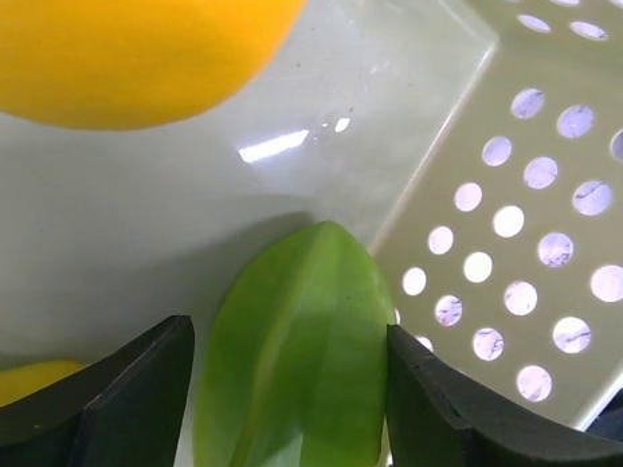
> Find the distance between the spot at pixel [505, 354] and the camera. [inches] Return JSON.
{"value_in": 5.2}
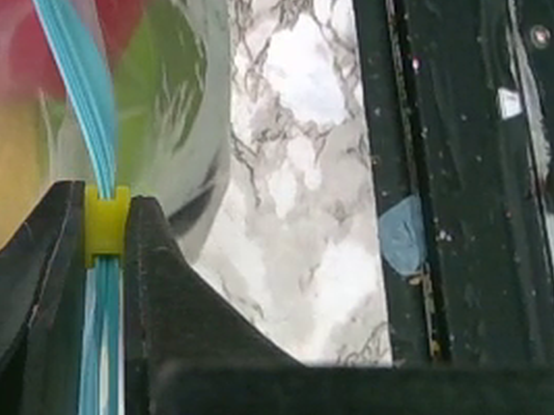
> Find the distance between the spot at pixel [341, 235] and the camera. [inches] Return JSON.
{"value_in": 15.9}
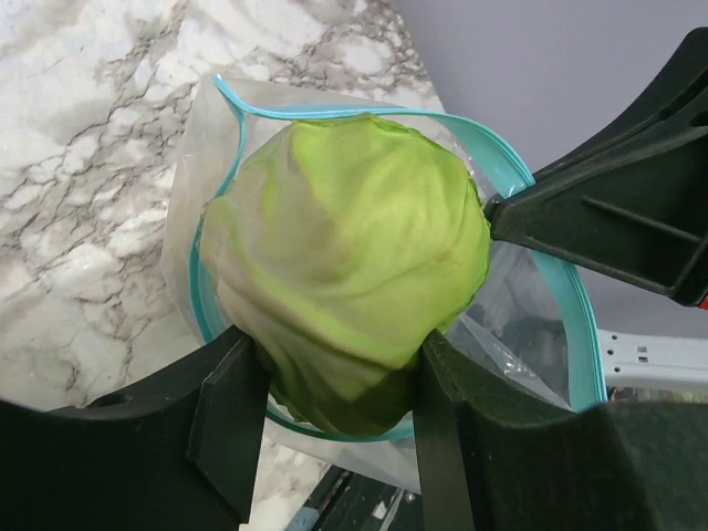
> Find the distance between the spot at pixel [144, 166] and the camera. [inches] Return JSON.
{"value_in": 13.1}
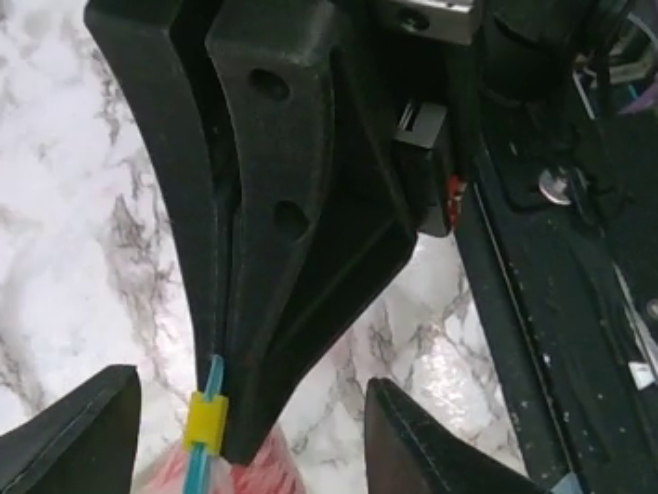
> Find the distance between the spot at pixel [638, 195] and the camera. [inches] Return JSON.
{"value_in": 19.1}
